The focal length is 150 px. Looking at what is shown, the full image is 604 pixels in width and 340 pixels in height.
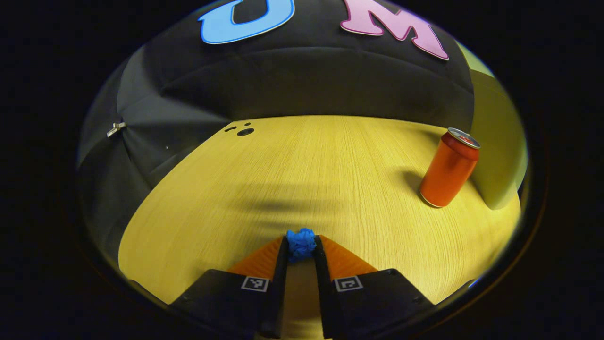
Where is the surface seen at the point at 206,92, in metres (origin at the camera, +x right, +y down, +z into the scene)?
(-0.360, -0.336, 0.392)

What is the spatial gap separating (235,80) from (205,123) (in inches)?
10.03

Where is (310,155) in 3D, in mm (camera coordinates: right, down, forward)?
(11, -42, 302)

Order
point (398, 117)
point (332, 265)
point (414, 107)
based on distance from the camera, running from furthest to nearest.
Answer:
point (398, 117)
point (414, 107)
point (332, 265)

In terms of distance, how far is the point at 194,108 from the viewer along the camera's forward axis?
43.7 centimetres

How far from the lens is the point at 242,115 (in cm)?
51.4

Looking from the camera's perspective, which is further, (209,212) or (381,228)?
(209,212)

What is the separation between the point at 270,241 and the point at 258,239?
14mm

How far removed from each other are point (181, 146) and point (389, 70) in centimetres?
82.8

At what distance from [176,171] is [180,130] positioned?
316 millimetres

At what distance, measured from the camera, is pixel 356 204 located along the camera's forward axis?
19.1 cm

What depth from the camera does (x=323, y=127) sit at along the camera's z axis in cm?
42.0

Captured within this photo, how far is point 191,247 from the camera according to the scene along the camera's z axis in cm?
13.6

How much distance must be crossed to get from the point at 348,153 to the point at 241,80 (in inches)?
16.37

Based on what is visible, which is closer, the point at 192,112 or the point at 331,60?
the point at 331,60

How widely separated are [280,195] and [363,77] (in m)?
0.42

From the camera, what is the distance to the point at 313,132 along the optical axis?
0.39 m

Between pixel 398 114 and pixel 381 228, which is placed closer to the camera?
pixel 381 228

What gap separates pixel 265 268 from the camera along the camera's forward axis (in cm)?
8.3

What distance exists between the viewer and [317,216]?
0.18 m

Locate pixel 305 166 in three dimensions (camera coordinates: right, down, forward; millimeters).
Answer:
(0, -14, 270)

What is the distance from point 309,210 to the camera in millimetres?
191

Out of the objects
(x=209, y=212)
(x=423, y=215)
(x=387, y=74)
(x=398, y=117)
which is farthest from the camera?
(x=398, y=117)
